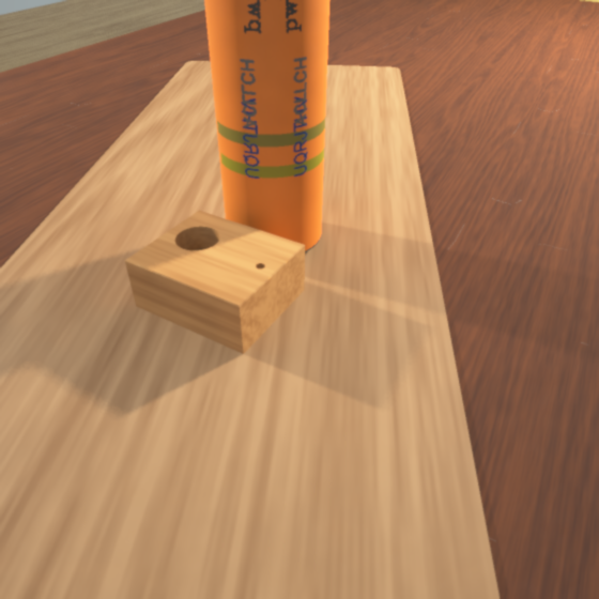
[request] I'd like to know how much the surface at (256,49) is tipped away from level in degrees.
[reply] 90
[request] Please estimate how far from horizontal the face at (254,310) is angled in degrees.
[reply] 90
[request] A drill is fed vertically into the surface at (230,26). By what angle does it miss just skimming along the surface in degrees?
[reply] 0
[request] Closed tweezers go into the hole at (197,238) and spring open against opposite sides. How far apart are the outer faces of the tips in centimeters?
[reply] 2.1
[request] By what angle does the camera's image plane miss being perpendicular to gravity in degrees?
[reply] 51
